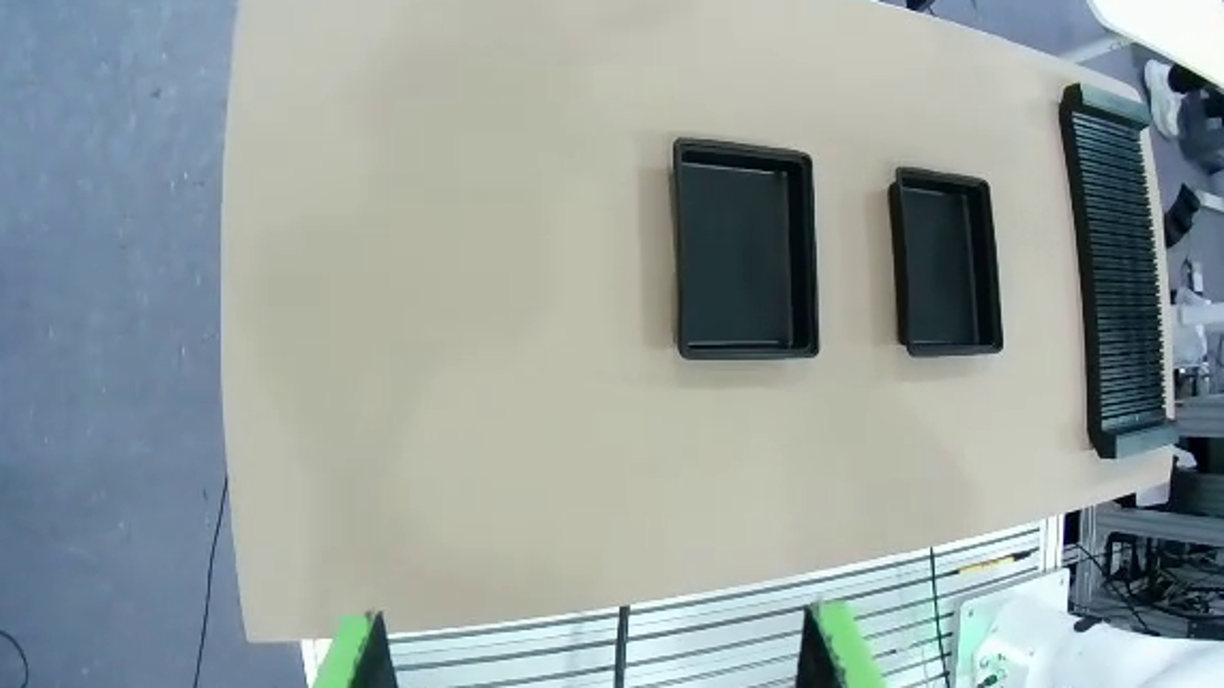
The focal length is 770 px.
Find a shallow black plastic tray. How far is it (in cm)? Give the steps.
Position in the image: (740, 198)
Edge pixels: (744, 147), (747, 357)
Span in pixels = sqrt((747 - 744)^2 + (357 - 147)^2) = 210 px
Real span ≈ 18.8 cm
Distance from the camera = focal length * real span / span in pixels = 770 * 18.8 / 210 = 68.9 cm
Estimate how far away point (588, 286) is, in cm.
63.7
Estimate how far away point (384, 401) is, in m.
0.58
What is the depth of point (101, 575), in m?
1.25
